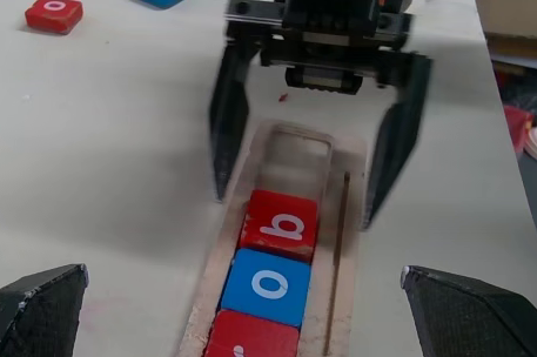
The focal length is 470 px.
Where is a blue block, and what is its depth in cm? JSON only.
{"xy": [267, 284], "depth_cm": 18.1}
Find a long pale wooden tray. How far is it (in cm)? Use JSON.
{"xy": [282, 161], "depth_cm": 24.0}
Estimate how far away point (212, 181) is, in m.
0.24
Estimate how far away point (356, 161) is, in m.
0.24
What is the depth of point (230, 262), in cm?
19.6
